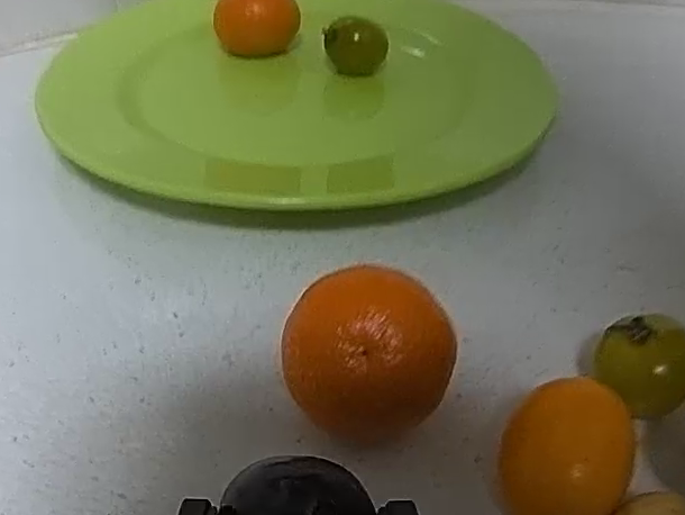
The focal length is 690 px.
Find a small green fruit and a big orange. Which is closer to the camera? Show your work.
Small green fruit: at (356, 46), depth: about 28.3 cm
Big orange: at (370, 350), depth: about 14.7 cm
Depths: 14.7 < 28.3
Answer: big orange
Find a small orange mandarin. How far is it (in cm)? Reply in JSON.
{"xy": [257, 18], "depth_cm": 29.2}
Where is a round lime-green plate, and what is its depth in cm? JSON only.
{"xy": [182, 145], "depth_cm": 25.0}
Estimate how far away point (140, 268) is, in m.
0.21
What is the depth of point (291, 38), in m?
0.31
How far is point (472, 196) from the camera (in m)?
0.24
